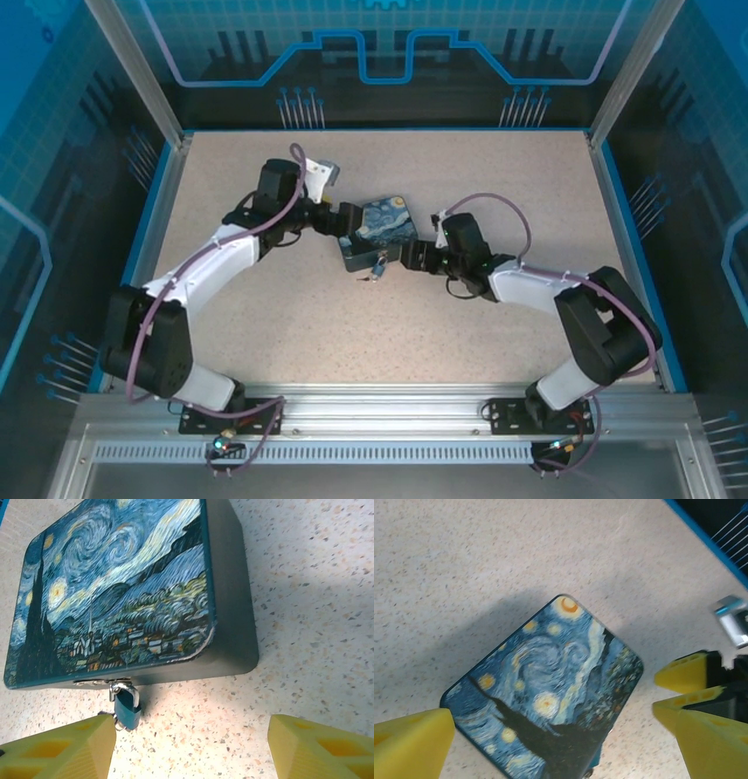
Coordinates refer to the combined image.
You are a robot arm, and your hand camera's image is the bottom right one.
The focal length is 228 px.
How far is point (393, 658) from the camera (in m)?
0.244
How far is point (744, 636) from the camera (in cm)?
19.1
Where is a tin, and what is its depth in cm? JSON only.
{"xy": [549, 685], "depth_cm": 20.8}
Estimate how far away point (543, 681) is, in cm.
20.8
